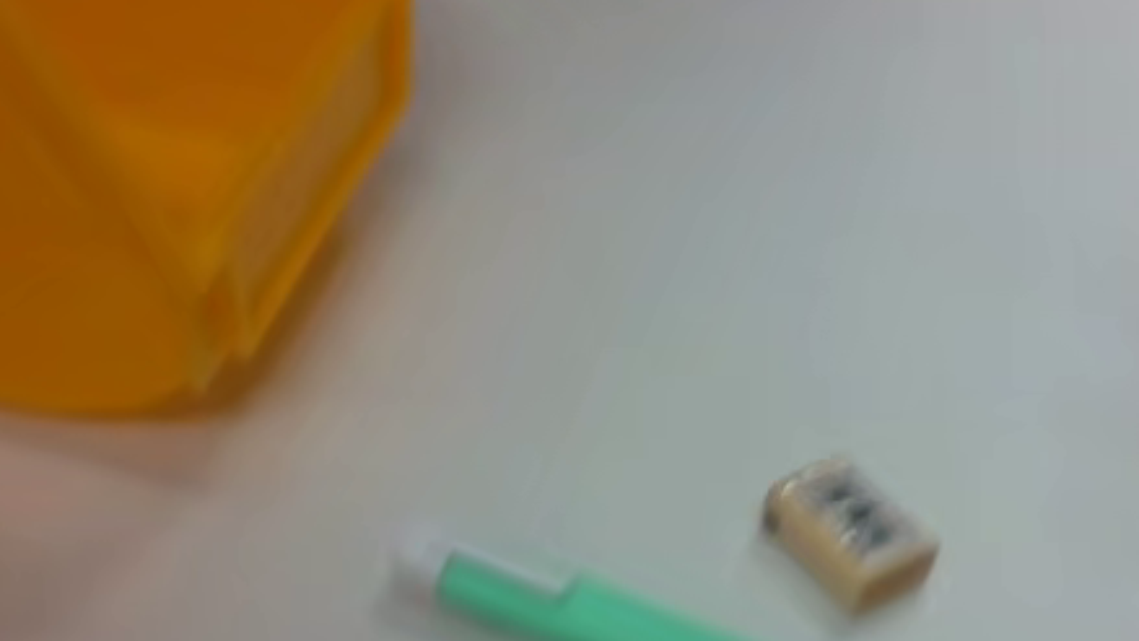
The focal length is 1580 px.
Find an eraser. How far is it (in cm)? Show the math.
Pixel: (852, 528)
Endpoints: (789, 474), (906, 591)
Apparent size = sqrt((906 - 789)^2 + (591 - 474)^2) = 165 px
Real size ≈ 3.5 cm
Distance = focal length * real size / apparent size = 1580 * 3.5 / 165 = 33.5 cm
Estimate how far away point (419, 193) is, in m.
0.423
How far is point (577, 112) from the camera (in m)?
0.456
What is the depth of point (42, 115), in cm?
28.0
